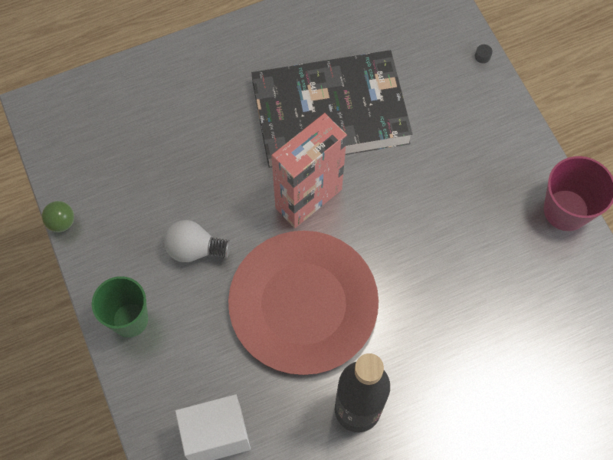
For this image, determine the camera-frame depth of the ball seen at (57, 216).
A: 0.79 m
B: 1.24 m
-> B
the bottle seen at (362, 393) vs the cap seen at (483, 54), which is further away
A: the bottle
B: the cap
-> B
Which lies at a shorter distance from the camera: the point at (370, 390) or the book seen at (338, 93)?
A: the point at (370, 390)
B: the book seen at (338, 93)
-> A
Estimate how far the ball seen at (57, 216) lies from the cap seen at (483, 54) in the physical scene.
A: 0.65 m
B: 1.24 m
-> A
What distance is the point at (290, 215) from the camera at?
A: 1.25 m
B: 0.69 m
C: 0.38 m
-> A
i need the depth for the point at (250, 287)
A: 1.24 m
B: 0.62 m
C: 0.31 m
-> A
